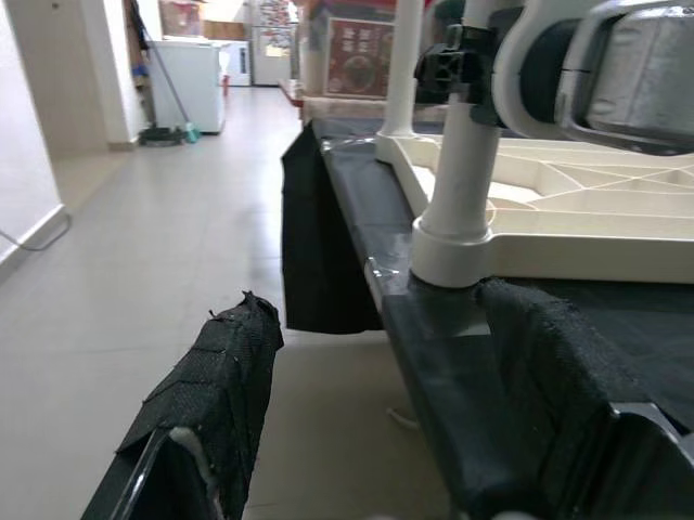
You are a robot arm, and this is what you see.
What is the Euclidean distance between the surface at (483, 81) and the surface at (358, 38)? Answer in cm. Leave out the unit.
95.7
Along the viewing direction, how far away is the round socket located at (455, 252)? Answer in cm. Leave out the unit.
28.6
camera to the surface at (483, 81) distance pls
Answer in cm. Leave out the unit.
23.3
Identify whichever of the surface at (394, 267) and the surface at (176, 371) lies farther from the camera.
surface at (394, 267)
Is the surface at (385, 248) nearer than 20 centimeters to the camera or not?
no
I want to know how far the surface at (403, 174) is from the camera. Answer in cm. Leave out the unit.
47.8
what is distance of the surface at (358, 38) to the camera
Answer in cm. Leave out the unit.
107.9
